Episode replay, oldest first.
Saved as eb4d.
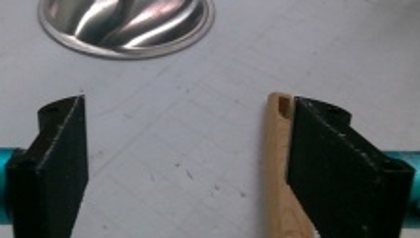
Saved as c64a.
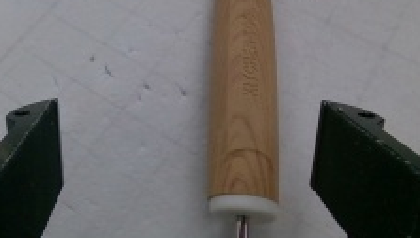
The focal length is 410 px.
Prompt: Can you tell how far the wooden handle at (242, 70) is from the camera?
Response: 14.1 cm

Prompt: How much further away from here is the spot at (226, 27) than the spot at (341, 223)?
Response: 5.4 cm

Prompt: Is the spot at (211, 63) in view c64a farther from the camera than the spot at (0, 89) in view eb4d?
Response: No

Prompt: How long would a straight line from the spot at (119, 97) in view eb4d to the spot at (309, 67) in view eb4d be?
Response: 14.3 cm

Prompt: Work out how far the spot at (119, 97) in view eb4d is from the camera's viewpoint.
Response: 26.5 cm

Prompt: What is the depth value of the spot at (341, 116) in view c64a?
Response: 9.7 cm

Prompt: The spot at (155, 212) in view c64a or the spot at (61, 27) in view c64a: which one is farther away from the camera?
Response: The spot at (61, 27) in view c64a

